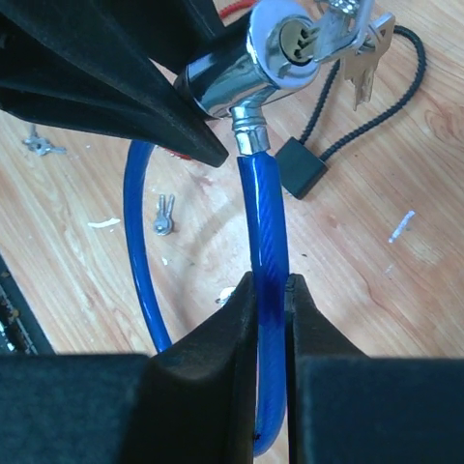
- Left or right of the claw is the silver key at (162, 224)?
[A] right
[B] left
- B
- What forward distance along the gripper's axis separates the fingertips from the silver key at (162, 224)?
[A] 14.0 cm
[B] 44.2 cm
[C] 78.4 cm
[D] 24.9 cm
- A
